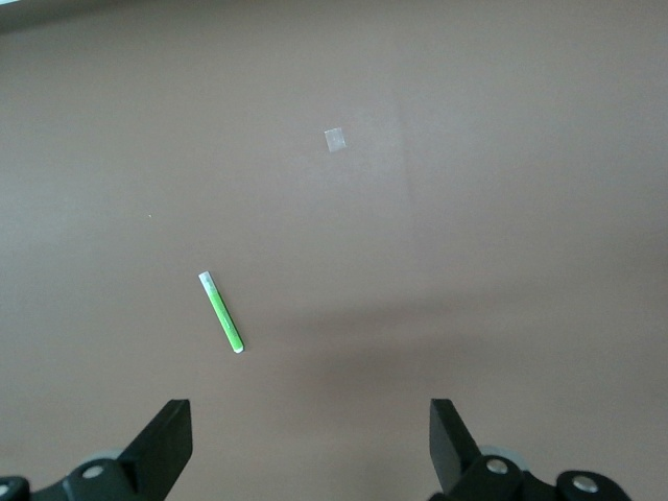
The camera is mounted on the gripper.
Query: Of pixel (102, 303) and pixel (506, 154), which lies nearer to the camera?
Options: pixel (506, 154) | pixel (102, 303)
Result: pixel (506, 154)
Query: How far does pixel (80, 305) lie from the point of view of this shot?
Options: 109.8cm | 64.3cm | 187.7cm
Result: 64.3cm
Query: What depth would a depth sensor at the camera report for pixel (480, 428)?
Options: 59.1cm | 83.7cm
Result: 59.1cm
